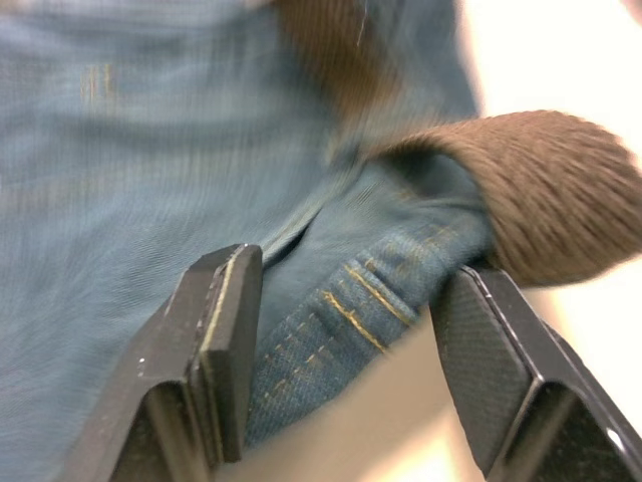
For this photo, is point (152, 411) or point (377, 194) closer to the camera?

point (152, 411)

Point (559, 132) from point (152, 411), distance? Give it in inches. Roughly is fine.

4

Not the pixel distance, the real one: how far is point (188, 85) from point (377, 194)? Give it in inches. Roughly is fine.

4

Point (563, 261) is how far from the camera? Give it in inches. Roughly is fine.

3

Measure how far point (265, 76) and point (375, 358) are from each other. Give it in inches. Roughly is fine.

5

I'd like to know which is nearer the camera: point (188, 85) or point (375, 358).

point (375, 358)

Which of point (559, 132) and point (265, 76) is at the greater distance from the camera?

point (265, 76)

